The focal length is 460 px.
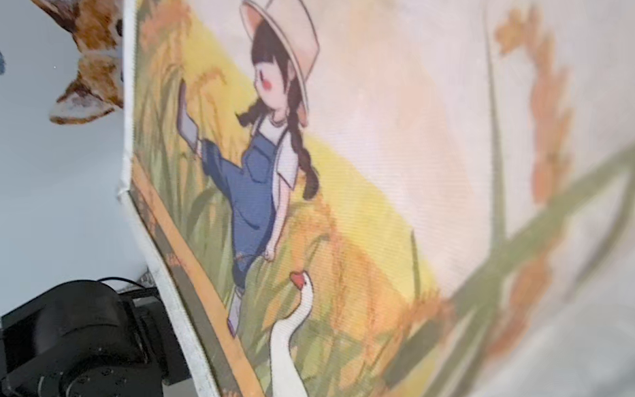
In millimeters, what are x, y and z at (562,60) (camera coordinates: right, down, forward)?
(34, -17, 62)

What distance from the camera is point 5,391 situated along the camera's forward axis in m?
0.289

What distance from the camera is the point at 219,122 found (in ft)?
0.627

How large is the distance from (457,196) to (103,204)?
24.79 inches

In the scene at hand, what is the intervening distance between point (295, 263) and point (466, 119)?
0.280 feet

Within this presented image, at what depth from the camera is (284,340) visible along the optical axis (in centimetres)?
16.0

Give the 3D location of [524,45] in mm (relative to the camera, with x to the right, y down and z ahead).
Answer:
(31, -21, 69)

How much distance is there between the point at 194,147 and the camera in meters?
0.218

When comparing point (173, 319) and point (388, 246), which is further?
point (173, 319)

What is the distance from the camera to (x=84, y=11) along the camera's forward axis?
0.513 meters

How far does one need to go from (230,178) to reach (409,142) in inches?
4.23

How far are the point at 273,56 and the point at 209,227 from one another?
0.305 feet

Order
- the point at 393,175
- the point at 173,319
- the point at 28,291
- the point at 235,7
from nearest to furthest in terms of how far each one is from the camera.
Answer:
1. the point at 393,175
2. the point at 235,7
3. the point at 173,319
4. the point at 28,291

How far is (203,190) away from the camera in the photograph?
21.5cm

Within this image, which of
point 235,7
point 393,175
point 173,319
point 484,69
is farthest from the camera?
point 173,319

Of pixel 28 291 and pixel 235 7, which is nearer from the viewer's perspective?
pixel 235 7

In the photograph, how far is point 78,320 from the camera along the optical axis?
320 mm

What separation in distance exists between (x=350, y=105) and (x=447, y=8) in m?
0.035

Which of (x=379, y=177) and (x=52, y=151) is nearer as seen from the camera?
(x=379, y=177)

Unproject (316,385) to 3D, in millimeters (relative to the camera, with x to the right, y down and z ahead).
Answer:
(0, 57, 144)

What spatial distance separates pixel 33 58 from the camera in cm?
51.7

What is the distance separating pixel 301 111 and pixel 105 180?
55.0 cm

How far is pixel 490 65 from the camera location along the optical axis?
75 mm
